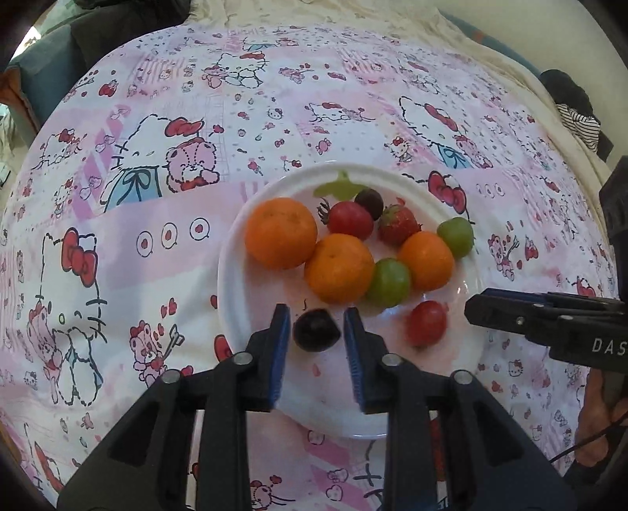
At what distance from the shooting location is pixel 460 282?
0.174 metres

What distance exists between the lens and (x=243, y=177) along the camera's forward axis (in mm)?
169

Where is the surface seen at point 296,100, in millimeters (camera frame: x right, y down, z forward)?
(-23, -177, 240)

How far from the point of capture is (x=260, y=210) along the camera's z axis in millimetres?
133

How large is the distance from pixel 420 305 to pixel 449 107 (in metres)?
0.339

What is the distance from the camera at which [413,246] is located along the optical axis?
0.159 meters

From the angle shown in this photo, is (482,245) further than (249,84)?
No

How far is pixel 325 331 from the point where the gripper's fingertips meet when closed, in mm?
14

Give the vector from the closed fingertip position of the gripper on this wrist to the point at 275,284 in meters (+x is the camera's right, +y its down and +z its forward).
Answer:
(-0.026, -0.014, 0.024)

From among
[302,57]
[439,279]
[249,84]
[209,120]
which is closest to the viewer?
[439,279]

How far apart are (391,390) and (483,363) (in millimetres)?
155

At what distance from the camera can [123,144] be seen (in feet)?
0.537

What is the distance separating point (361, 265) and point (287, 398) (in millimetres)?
86

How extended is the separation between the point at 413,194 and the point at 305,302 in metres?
0.130

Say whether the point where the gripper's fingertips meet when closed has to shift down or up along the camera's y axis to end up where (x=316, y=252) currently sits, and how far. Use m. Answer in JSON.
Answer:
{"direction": "up", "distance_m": 0.035}

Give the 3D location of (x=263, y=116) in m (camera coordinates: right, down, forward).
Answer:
(-0.053, -0.138, 0.215)

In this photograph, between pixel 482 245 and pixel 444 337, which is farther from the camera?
pixel 482 245

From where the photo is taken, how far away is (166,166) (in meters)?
0.153

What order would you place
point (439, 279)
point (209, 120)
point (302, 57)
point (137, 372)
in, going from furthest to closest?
point (302, 57)
point (209, 120)
point (439, 279)
point (137, 372)

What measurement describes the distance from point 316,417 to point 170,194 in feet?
0.566

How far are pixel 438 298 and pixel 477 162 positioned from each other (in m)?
0.193

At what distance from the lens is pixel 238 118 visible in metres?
0.206

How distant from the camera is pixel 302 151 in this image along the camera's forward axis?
197 mm

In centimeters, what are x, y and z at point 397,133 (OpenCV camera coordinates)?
(8.9, -12.8, 22.8)

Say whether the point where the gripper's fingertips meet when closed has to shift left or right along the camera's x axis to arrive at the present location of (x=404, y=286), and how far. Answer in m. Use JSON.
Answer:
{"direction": "right", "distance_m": 0.059}

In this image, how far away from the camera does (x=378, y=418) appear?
0.114 m

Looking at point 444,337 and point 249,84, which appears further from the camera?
point 249,84
